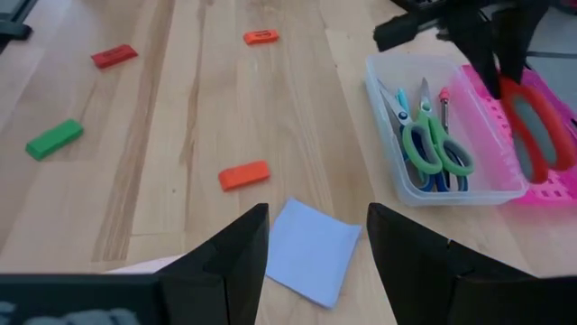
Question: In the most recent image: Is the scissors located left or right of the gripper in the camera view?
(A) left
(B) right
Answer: B

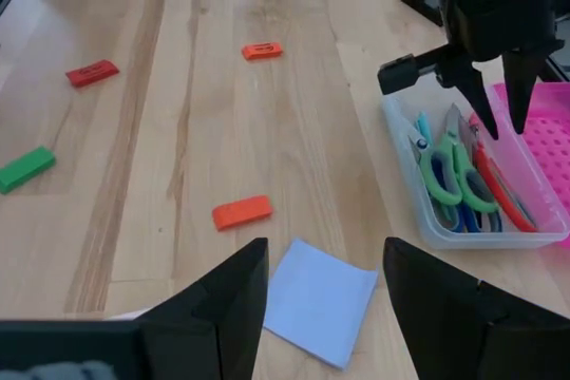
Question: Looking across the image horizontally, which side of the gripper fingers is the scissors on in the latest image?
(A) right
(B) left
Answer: A

